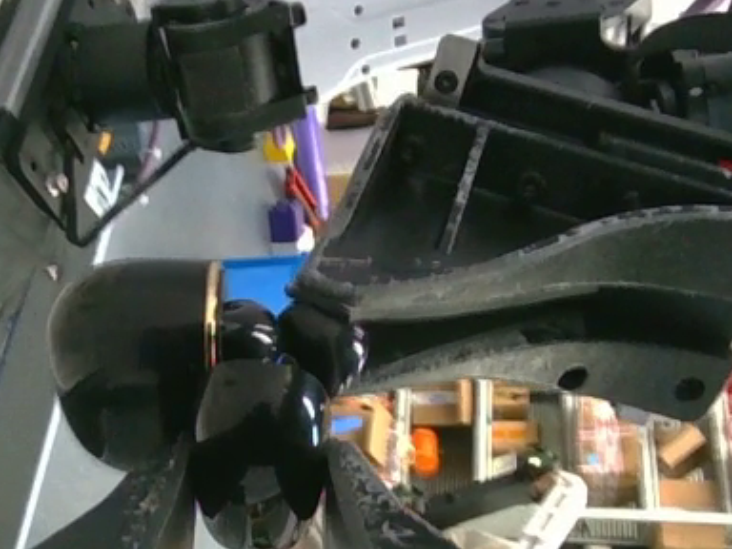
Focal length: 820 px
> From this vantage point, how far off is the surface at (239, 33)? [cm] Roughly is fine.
47 cm
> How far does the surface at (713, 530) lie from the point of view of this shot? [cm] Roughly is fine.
374 cm
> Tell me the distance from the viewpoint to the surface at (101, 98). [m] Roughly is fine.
0.51 m
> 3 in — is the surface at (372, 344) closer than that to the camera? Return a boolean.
false
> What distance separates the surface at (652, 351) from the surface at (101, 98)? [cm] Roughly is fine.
40 cm
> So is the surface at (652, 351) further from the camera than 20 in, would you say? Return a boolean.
false
